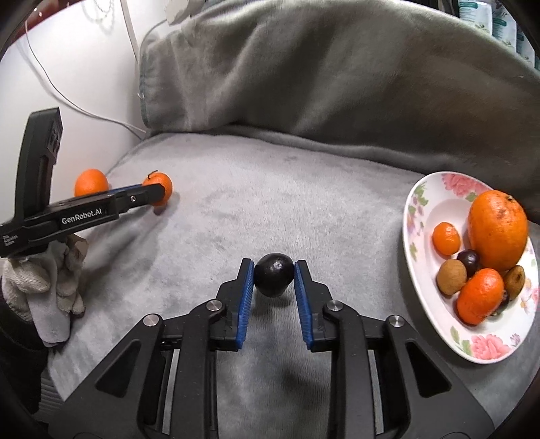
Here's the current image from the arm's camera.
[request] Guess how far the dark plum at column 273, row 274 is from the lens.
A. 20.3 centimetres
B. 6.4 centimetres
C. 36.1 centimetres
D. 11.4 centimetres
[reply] D
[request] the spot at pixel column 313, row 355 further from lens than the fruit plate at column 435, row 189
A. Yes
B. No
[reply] B
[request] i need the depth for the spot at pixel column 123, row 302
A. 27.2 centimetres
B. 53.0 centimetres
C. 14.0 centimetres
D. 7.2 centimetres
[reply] C
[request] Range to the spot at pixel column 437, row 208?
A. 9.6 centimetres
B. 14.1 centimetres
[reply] B
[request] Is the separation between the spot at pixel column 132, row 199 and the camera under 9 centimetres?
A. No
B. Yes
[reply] A
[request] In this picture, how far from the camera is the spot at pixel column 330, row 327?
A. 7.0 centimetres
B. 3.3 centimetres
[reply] A
